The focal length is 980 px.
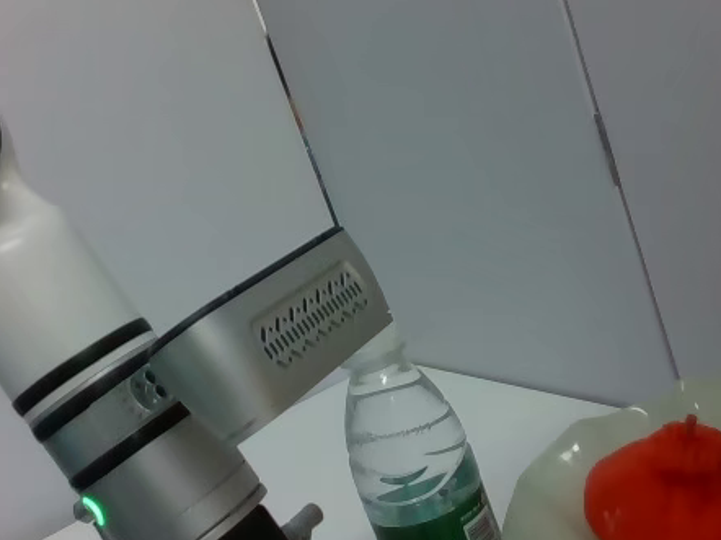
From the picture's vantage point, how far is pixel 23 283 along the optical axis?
36.0 centimetres

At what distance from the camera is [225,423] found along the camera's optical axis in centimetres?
33.0

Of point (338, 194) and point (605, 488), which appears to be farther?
point (338, 194)

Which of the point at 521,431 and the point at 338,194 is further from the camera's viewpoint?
the point at 338,194

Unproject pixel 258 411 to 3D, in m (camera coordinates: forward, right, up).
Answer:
(0.329, -0.034, -0.047)

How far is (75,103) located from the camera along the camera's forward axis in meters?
0.870

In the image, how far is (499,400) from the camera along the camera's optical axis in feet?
2.619

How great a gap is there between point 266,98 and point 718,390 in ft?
1.762

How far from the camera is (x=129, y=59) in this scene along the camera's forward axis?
88.9 centimetres

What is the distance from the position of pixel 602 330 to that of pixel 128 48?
487 millimetres

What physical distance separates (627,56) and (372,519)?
11.66 inches

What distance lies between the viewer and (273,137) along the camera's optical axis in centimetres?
95.2

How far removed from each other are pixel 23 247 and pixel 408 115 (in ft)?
1.542

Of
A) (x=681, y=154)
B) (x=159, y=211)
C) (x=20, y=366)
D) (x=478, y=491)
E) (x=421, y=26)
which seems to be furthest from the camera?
(x=159, y=211)

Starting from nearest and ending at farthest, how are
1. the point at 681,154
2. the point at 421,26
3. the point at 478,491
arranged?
1. the point at 478,491
2. the point at 681,154
3. the point at 421,26

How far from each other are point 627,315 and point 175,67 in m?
0.476

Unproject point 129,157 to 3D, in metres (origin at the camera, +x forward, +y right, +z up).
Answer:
(0.893, -0.208, 0.101)

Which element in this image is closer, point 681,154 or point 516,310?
point 681,154

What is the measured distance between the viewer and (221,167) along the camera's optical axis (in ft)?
3.055

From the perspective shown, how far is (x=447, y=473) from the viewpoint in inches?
18.42

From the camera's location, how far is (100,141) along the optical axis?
0.881 m

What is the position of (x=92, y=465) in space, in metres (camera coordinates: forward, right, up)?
(0.354, -0.096, -0.070)

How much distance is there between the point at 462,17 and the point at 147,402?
0.416 meters
